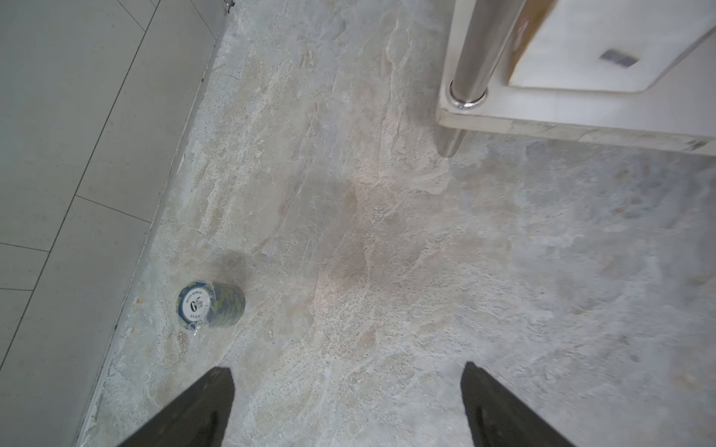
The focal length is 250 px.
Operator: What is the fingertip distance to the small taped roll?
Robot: 16.0 centimetres
